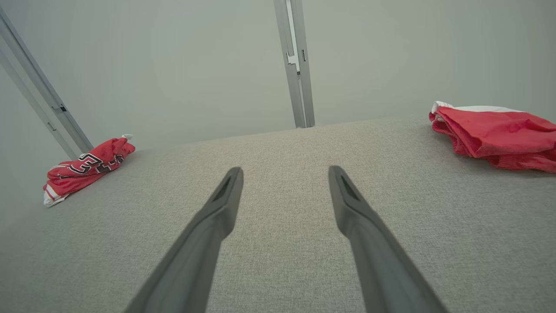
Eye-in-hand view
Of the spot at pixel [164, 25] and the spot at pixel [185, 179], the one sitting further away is the spot at pixel [164, 25].
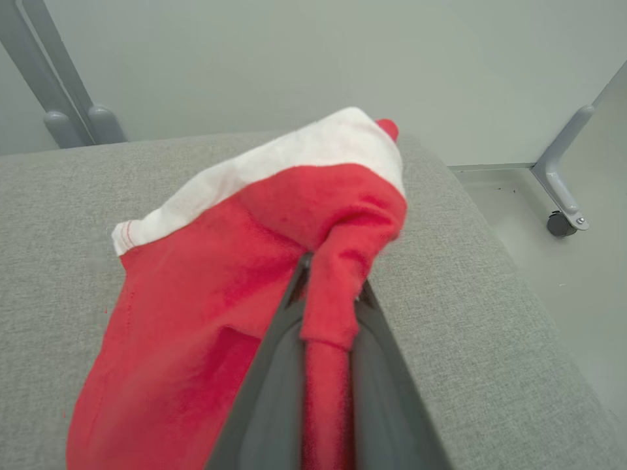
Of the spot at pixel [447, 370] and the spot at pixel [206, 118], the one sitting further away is the spot at pixel [206, 118].
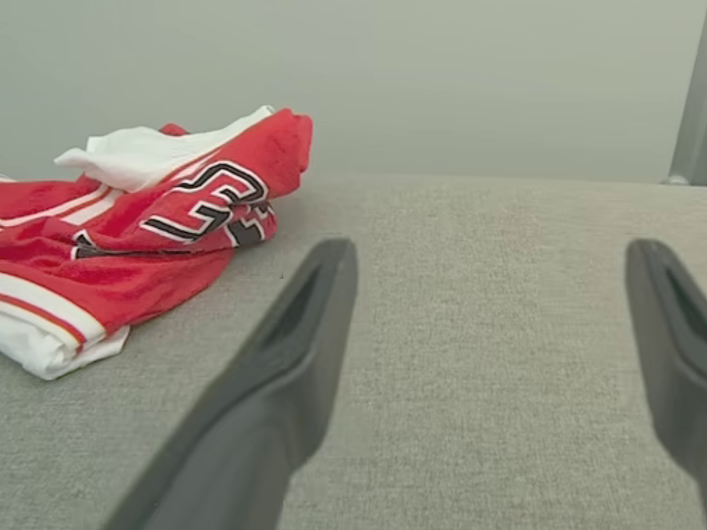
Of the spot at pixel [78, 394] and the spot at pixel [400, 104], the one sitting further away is the spot at pixel [400, 104].
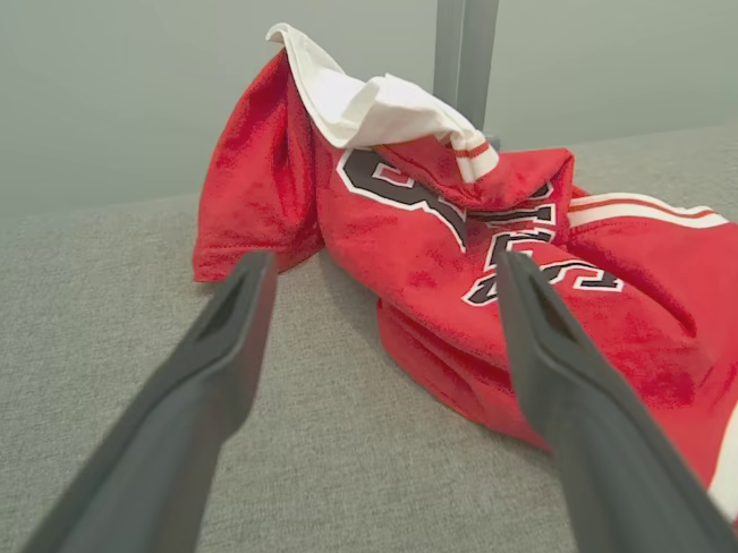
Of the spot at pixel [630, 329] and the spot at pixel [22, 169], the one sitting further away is the spot at pixel [22, 169].
